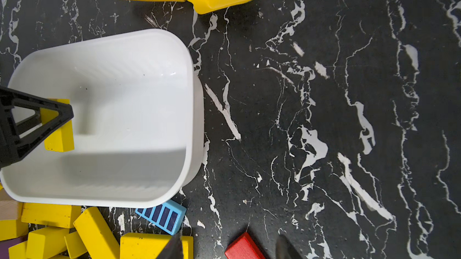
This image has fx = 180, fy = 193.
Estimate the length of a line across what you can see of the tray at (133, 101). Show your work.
Actual size ≈ 16.2 cm
Edges: (99, 205), (107, 36)
Apparent size = √((107 - 99)² + (205 - 36)²) = 169 px
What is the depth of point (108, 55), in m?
0.218
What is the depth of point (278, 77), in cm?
21.9
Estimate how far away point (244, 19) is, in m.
0.235
